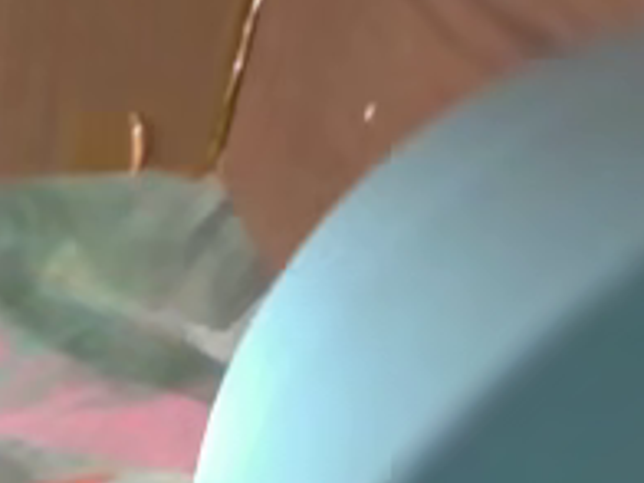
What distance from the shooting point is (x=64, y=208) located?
22.50 inches

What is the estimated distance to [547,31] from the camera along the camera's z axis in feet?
1.080

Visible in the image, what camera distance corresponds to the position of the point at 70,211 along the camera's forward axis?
0.573 meters

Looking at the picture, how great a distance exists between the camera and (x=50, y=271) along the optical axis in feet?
1.969

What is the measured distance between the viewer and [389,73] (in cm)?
41.0

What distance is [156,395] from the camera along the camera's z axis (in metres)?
0.726
